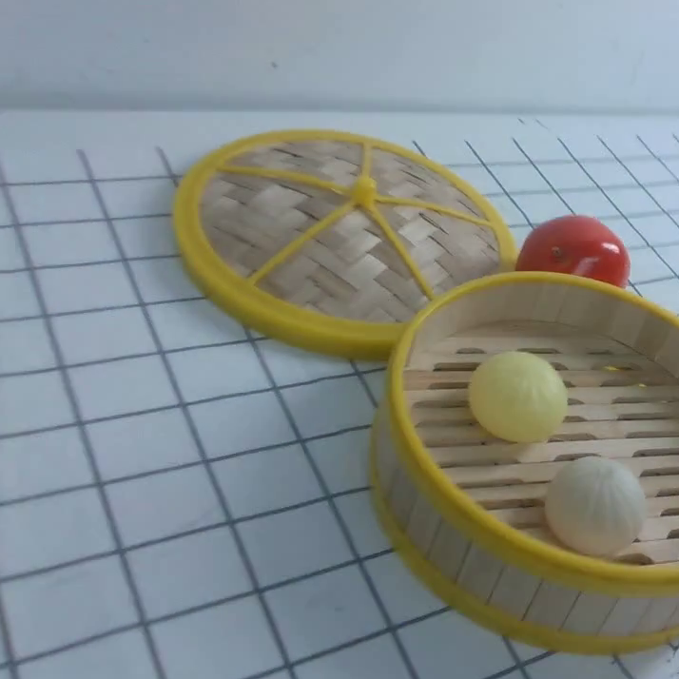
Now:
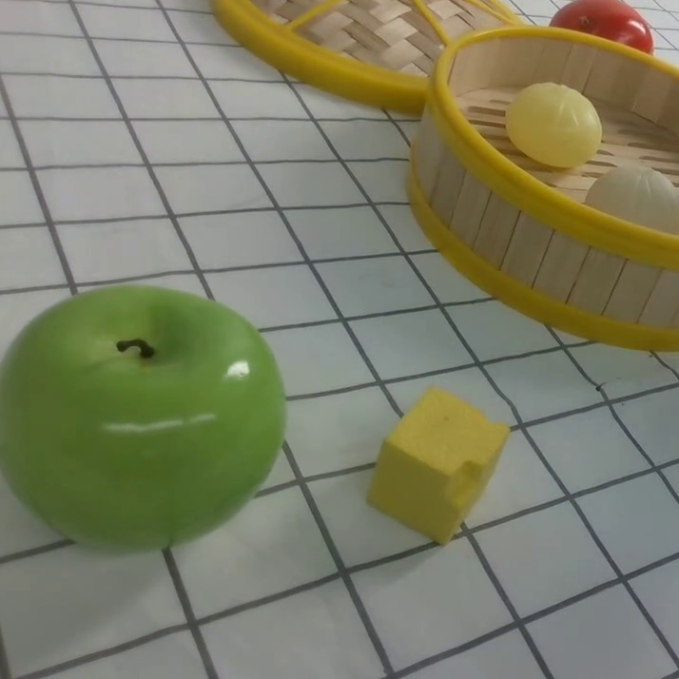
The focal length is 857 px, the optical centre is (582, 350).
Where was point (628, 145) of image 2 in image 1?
[600, 386]
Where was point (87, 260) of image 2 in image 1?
[29, 627]
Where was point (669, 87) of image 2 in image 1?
[643, 319]
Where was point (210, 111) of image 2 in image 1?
[168, 397]
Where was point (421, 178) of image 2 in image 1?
[380, 469]
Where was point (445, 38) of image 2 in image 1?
[415, 271]
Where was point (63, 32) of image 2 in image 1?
[19, 313]
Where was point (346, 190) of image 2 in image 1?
[303, 482]
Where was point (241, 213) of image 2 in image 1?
[192, 535]
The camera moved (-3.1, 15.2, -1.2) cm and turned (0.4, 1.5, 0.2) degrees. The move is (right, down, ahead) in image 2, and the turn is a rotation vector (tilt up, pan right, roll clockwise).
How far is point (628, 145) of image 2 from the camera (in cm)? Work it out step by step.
Match in image 1: (600, 386)
Lens distortion: small
With the camera's turn undone = (600, 386) rotated by (-0.4, -1.5, -0.2) degrees = (578, 392)
Parallax in y = 392 - 145 = 247 px
Pixels from centre = 392 - 350 = 42 px
Depth = (focal length * move down - pixels from centre * move ahead) / parallax = (857 * 15.2 - 42 * (-1.2)) / 247 = (13026.4 - (-50.4)) / 247 = 13076.8 / 247 = 52.9 cm
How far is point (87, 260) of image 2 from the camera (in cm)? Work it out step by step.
Match in image 1: (29, 627)
Lens distortion: small
With the camera's turn undone = (29, 627) rotated by (-0.4, -1.5, -0.2) degrees = (-4, 641)
Parallax in y = 641 - 260 = 381 px
Pixels from centre = 641 - 350 = 291 px
Depth = (focal length * move down - pixels from centre * move ahead) / parallax = (857 * 15.2 - 291 * (-1.2)) / 381 = (13026.4 - (-349.2)) / 381 = 13375.6 / 381 = 35.1 cm
